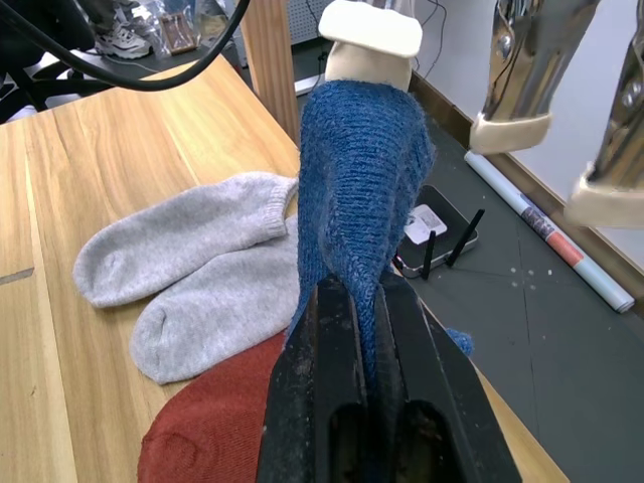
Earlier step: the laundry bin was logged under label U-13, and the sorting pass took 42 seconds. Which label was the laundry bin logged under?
The laundry bin was logged under label U-13.
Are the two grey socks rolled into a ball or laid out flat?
They are laid out flat, side by side.
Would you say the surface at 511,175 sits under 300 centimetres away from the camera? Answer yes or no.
yes
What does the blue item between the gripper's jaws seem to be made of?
Knitted fabric
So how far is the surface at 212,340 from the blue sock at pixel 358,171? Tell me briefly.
approx 20 centimetres
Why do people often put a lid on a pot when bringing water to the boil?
A lid traps heat and steam, so the water boils faster.
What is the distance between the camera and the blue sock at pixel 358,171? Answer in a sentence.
I'd estimate 10 centimetres.
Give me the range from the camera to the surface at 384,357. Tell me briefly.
7 centimetres.
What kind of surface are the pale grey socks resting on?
They are resting on a light wooden tabletop.
